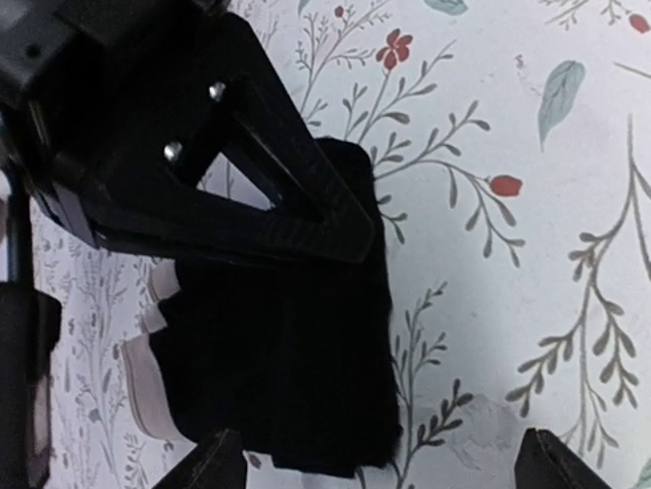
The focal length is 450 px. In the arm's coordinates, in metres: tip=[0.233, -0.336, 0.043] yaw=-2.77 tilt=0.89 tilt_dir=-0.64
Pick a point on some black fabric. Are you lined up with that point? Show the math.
Black fabric: at (253, 379)
Going straight down, the gripper lands at: (456, 428)
Offset right in the picture: about -0.085 m
Offset up in the picture: about 0.012 m
Picture right, in the arm's axes = (cos(yaw), sin(yaw)) = (cos(-2.77), sin(-2.77)) = (-0.932, -0.363)
Picture up, in the arm's axes = (-sin(yaw), cos(yaw)) = (0.363, -0.932)
Move = offset right * picture right + offset up * picture up = -0.085 * (-0.932, -0.363) + 0.012 * (0.363, -0.932) = (0.084, 0.020) m
Target = tip + move = (0.233, -0.336) + (0.084, 0.020) = (0.317, -0.316) m
Distance to move = sqrt(0.084^2 + 0.020^2) = 0.086 m
Lined up (within 0.02 m)? 0.086 >= 0.02, so no
